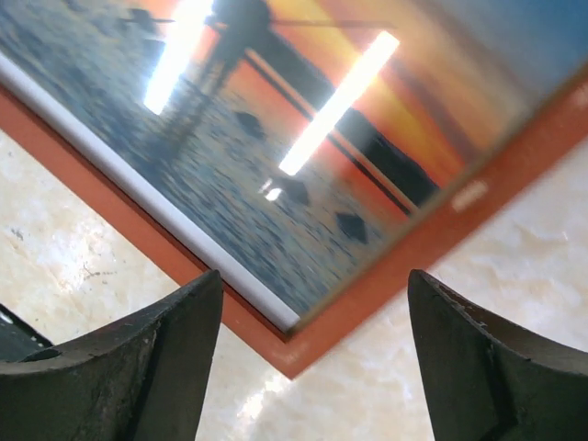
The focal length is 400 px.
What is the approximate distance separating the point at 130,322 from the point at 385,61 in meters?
0.150

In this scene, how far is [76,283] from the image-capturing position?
30.2 cm

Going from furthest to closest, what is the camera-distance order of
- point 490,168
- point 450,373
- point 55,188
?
1. point 55,188
2. point 490,168
3. point 450,373

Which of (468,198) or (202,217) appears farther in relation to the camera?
(202,217)

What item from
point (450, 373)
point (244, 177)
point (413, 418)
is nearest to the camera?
point (450, 373)

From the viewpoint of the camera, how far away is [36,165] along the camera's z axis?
0.894ft

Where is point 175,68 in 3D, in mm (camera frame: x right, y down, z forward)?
(-61, -79, 211)

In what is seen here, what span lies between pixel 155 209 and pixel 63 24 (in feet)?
0.357

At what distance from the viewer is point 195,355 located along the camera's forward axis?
117mm

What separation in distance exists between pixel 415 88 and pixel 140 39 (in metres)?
0.143

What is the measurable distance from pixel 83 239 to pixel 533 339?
282 millimetres

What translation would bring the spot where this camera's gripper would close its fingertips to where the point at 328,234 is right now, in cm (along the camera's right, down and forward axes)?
(1.1, -1.4, 7.2)

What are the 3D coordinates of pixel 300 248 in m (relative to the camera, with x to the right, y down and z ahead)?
(0.004, 0.016, 0.229)

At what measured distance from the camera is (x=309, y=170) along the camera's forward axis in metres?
0.210

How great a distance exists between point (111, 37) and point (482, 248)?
224 mm

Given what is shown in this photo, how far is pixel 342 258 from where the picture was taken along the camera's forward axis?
8.80 inches

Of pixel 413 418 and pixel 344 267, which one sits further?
pixel 413 418

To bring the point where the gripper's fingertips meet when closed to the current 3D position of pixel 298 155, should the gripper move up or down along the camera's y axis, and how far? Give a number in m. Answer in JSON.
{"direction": "up", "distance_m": 0.055}

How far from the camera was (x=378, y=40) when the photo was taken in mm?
177

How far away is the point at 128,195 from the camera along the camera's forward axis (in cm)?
25.0

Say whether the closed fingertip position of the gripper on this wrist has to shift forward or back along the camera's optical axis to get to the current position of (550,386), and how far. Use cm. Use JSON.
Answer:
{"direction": "back", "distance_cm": 9.5}

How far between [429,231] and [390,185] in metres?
0.030

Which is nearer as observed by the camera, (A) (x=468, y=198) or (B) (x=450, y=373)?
(B) (x=450, y=373)

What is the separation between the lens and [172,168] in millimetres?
234

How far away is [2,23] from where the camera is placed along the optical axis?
233 millimetres

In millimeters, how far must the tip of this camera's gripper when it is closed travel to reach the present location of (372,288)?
72

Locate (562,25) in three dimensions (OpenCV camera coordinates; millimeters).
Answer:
(109, -79, 151)
